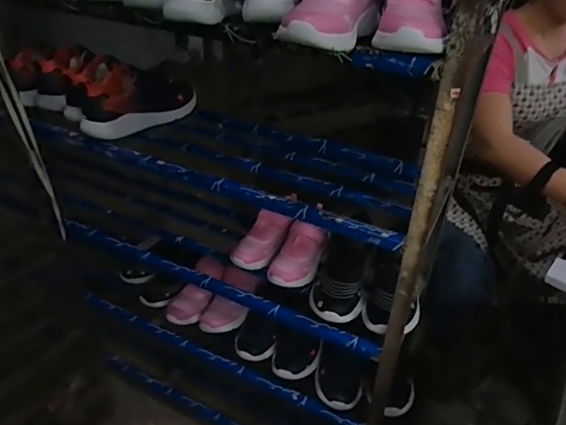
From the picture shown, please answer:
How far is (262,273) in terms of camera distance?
90.8cm

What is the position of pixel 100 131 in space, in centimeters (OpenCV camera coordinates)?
(-34.3, -15.2, 84.9)

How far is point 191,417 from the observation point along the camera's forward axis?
1.199m

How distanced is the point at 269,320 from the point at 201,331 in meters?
0.166

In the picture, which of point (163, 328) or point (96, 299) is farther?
point (96, 299)

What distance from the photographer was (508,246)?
108.9 centimetres

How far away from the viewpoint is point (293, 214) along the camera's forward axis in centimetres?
69.4

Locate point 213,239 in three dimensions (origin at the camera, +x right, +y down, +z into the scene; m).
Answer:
(-0.160, 0.064, 1.030)

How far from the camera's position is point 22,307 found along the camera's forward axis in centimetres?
116.8

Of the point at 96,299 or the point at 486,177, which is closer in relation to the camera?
the point at 486,177

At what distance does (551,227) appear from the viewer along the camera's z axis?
1030 mm

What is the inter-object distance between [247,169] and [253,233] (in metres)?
0.187

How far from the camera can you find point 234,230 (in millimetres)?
1028

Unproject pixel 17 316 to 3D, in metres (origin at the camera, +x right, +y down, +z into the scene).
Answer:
(-0.692, 0.272, 1.186)

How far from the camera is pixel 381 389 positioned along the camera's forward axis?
796 millimetres

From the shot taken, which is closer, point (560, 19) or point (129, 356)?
point (560, 19)

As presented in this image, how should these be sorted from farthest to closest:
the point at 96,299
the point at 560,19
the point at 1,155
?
the point at 96,299
the point at 560,19
the point at 1,155

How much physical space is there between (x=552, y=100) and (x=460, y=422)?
909 mm

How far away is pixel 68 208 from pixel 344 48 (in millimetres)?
843

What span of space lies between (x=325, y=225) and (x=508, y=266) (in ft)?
2.242

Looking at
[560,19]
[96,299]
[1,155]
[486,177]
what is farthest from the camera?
[96,299]

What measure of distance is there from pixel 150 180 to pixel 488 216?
862mm

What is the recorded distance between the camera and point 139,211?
1.117 meters
